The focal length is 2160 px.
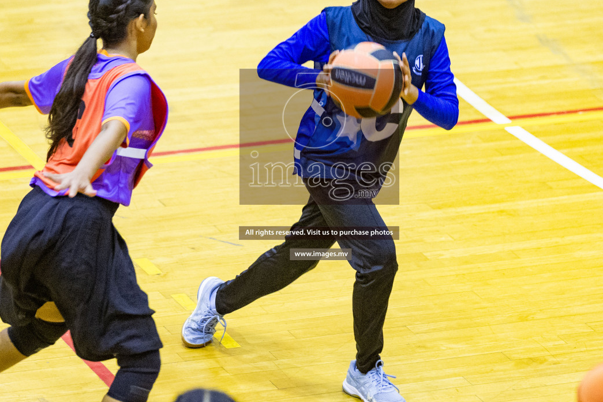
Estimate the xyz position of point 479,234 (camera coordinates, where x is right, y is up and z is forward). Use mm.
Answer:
(985, -186, 11943)

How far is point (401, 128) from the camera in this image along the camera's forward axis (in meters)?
8.97

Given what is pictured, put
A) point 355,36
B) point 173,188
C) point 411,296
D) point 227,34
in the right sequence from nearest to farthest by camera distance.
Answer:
point 355,36 < point 411,296 < point 173,188 < point 227,34

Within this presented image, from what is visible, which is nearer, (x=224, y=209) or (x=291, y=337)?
(x=291, y=337)

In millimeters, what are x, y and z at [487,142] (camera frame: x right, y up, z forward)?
(1203, 377, 13947)

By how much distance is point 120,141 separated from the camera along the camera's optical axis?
278 inches

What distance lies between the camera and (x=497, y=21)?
17.3 metres

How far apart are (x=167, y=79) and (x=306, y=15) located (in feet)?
7.02

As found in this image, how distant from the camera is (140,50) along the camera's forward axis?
775cm

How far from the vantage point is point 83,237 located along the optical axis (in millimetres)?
7330

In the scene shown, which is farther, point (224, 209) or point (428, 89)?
point (224, 209)

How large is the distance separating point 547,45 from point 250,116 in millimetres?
3061

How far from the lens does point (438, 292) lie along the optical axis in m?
10.9

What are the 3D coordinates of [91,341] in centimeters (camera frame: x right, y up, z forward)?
(-72, -48, 737)

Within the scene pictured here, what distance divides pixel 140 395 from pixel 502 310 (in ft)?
11.6

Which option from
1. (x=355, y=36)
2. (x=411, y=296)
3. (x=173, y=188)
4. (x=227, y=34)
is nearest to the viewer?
(x=355, y=36)

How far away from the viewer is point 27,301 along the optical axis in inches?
300

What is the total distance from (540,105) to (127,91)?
7.97 metres

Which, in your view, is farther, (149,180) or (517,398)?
(149,180)

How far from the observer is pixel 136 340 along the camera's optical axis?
24.3ft

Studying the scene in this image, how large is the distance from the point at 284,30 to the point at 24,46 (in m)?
2.03

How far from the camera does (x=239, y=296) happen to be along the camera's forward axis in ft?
32.1

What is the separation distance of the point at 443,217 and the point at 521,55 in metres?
4.26
